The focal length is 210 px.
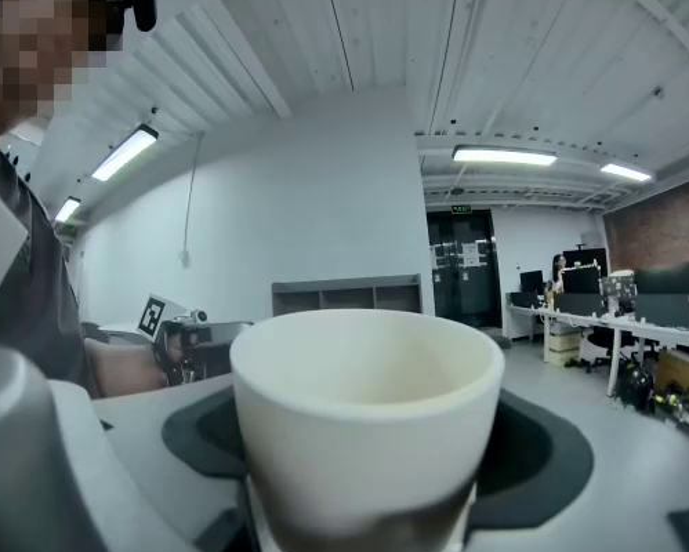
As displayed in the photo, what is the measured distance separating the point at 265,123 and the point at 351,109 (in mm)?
754

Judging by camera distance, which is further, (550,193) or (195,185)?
(550,193)

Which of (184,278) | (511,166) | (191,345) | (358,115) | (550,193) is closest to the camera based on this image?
(191,345)

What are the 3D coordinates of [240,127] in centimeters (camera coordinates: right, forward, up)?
(-97.5, 158.8, 134.9)

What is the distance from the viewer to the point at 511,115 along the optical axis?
140.0 centimetres

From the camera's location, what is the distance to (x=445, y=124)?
5.740 feet

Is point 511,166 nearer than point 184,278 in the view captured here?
No

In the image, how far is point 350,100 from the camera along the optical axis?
1.387m

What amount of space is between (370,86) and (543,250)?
442.3 centimetres

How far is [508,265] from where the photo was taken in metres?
3.382

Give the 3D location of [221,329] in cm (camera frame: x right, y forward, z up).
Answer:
(-16.9, 26.3, -7.2)

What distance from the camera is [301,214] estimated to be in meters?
1.402

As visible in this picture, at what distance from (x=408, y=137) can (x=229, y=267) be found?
1626mm

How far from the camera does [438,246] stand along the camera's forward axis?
381.1 cm

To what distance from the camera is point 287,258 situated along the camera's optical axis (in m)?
1.405

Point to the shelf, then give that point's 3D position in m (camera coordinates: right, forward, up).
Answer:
(345, 296), at (0.008, 1.269, -0.123)

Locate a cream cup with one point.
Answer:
[366, 431]

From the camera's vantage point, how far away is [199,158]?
5.483 feet

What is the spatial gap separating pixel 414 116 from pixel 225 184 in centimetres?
187.1
